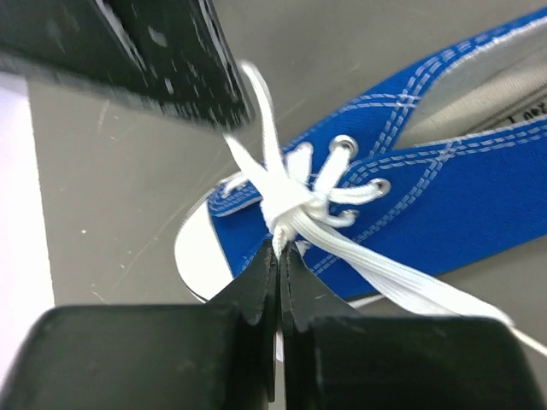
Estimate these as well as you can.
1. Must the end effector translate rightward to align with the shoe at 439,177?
yep
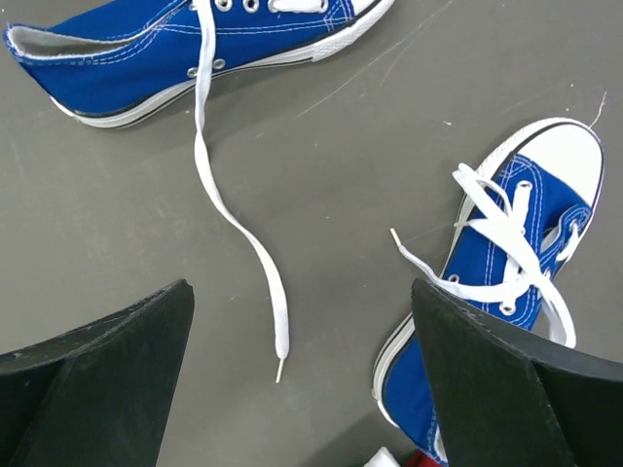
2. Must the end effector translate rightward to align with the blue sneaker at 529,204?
yep
